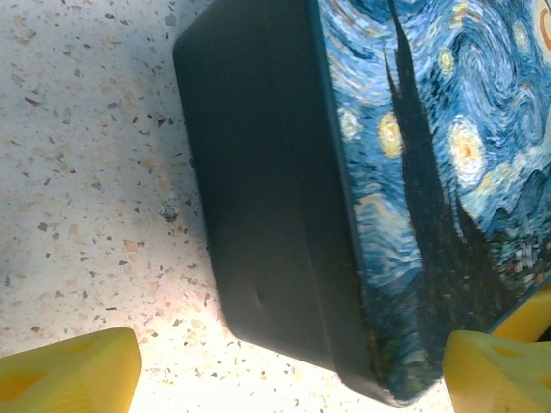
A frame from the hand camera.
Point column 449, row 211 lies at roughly 11.4 centimetres from the camera.
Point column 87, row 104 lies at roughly 12.6 centimetres from the camera.
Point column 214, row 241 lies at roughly 14.2 centimetres from the camera.
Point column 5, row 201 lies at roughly 11.1 centimetres from the camera.
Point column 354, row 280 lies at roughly 8.8 centimetres from the camera.
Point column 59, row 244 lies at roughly 11.9 centimetres from the camera.
